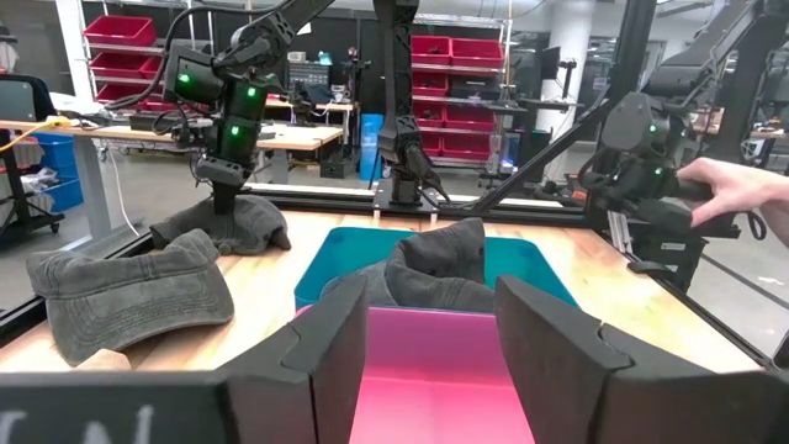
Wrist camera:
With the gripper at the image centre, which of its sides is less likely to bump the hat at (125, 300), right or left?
Right.
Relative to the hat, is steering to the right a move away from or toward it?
Away from.
